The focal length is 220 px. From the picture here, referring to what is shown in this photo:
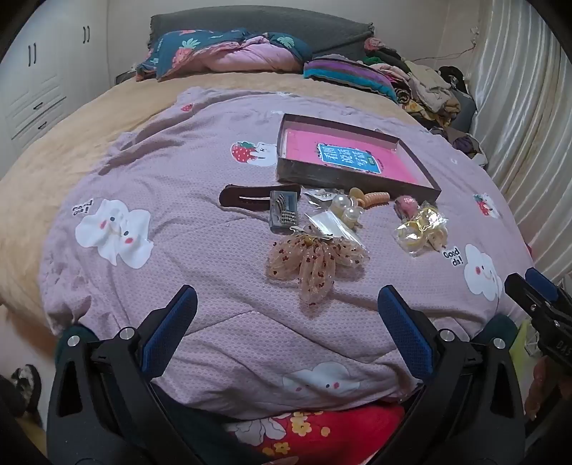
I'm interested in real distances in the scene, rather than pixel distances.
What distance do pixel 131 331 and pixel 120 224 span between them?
0.817 feet

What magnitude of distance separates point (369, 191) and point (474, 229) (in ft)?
0.87

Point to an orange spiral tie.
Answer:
(372,196)

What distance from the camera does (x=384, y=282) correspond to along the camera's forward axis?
0.769 feet

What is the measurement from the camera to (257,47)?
1018 millimetres

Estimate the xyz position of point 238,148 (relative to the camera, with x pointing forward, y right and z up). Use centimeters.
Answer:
(38.2, -8.8, 14.6)

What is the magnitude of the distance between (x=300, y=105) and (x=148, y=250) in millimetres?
592

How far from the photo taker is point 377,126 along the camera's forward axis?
605mm

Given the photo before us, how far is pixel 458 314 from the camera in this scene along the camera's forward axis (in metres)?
0.22

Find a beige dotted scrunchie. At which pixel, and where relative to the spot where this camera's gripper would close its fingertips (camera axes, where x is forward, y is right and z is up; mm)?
(315, 259), offset (71, 27, 6)

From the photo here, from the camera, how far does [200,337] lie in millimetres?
179

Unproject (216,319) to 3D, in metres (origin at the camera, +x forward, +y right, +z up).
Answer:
(0.191, -0.066, -0.088)

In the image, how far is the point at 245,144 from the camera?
398 millimetres

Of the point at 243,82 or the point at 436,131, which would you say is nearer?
the point at 243,82

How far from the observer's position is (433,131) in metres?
1.40

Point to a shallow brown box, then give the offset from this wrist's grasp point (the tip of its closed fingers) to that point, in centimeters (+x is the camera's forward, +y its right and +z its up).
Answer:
(352, 179), offset (19.0, 10.3, 11.0)

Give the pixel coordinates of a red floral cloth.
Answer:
(315, 433)

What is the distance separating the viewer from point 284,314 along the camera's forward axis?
20.0 cm

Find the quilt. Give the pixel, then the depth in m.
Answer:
(200,171), 0.327 m

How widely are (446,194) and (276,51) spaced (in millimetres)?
1266

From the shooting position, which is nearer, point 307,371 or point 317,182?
point 307,371

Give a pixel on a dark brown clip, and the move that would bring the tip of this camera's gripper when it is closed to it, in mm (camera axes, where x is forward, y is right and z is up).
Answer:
(247,196), offset (146, -49, 76)

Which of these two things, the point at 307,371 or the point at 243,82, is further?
the point at 243,82
